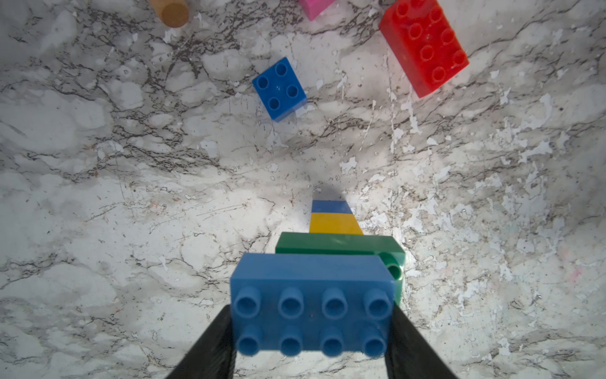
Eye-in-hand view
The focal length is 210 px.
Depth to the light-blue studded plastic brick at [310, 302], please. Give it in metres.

Approx. 0.07 metres

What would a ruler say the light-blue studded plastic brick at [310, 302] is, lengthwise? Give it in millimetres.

Approx. 52 millimetres

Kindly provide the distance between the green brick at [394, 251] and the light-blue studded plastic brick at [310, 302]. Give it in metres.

Approx. 0.05 metres

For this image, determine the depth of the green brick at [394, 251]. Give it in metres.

Approx. 0.10 metres

